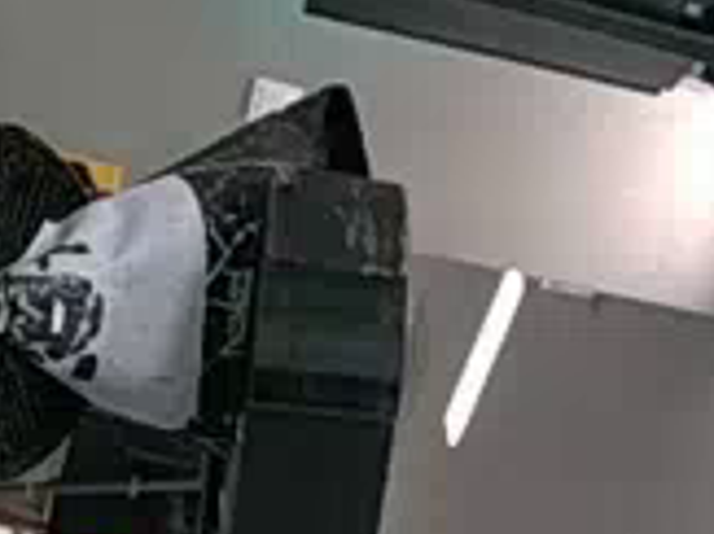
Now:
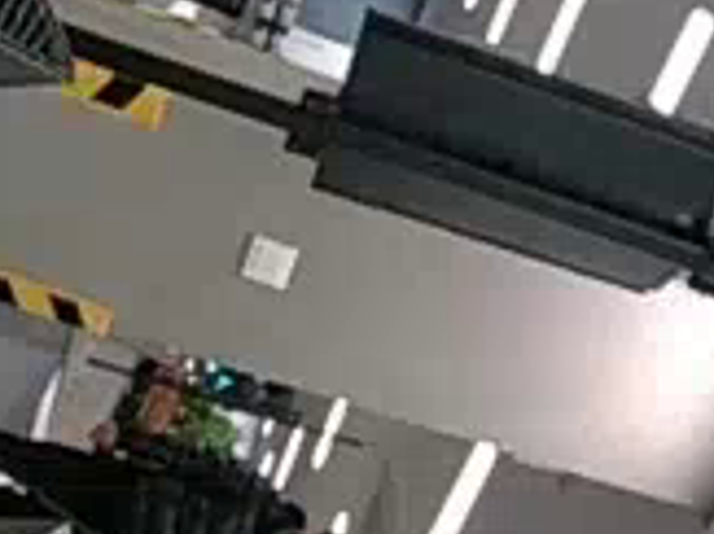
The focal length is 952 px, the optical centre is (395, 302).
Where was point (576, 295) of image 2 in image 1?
[588, 105]
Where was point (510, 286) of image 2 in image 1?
[521, 103]
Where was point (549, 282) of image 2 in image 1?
[560, 93]
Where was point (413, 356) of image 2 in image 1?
[430, 187]
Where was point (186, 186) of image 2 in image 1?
[179, 30]
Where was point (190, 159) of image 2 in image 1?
[180, 1]
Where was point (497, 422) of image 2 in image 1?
[520, 247]
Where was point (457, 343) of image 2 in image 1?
[473, 169]
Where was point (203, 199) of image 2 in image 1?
[199, 42]
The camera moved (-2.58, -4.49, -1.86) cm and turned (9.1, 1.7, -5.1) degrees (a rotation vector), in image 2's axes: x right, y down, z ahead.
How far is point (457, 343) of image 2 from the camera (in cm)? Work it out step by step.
In image 1: (473, 169)
Lens distortion: small
With the camera's turn undone = (473, 169) rotated by (-9.1, -1.7, 5.1) degrees = (449, 327)
Shift in y = 327 - 343 = -16 px
Pixels from centre = 327 - 302 = 25 px
Depth = (focal length * move down - pixels from centre * move ahead) / shift = (952 * (-4.49) - 25 * (-1.86)) / (-16) = (-4274.48 - (-46.5)) / (-16) = -4227.98 / (-16) = 264.2 cm
